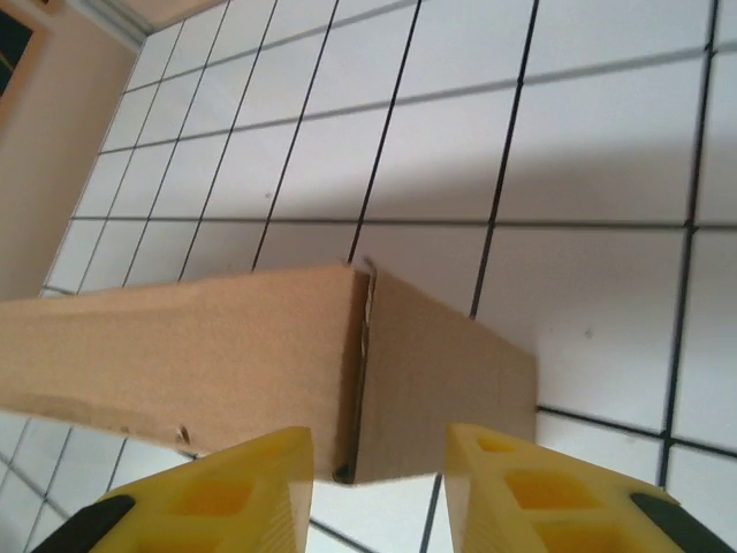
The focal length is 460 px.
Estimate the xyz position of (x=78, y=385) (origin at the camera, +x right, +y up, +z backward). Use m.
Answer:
(-0.110, -0.040, -0.172)

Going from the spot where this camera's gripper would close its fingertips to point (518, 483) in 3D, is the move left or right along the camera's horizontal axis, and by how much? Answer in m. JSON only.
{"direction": "right", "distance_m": 0.021}

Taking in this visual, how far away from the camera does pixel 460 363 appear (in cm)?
15.8

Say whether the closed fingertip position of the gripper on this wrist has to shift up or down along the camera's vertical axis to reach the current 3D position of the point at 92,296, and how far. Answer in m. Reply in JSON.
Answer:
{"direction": "up", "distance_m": 0.028}

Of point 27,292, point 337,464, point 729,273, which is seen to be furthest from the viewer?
point 27,292

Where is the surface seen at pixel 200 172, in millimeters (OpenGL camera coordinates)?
(-176, 115, -478)

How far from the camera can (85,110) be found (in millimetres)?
682

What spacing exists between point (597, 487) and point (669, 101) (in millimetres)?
251

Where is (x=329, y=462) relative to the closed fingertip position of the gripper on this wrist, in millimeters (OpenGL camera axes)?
(-11, -7, -12)

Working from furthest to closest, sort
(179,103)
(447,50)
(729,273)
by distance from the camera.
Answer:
(179,103)
(447,50)
(729,273)

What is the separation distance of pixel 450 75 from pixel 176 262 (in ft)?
1.006

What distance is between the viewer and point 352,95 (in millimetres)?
382

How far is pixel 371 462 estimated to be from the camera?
0.111 meters

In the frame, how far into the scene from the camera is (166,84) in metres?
0.595

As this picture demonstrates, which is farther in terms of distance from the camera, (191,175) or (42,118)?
(42,118)

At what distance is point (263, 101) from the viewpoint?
45.4 cm

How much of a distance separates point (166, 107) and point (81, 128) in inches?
8.13

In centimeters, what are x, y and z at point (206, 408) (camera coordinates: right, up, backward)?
(-4.7, -3.7, -13.1)

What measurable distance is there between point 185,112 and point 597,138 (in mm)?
462

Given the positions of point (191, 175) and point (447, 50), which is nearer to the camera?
point (447, 50)

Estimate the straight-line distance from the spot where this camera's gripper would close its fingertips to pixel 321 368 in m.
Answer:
0.027

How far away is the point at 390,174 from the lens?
1.088 feet

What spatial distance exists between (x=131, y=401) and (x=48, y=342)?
2.97 inches

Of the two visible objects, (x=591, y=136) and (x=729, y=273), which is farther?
(x=591, y=136)

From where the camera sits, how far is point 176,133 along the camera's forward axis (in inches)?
21.04

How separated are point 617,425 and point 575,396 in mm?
22

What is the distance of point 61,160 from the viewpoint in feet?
2.168
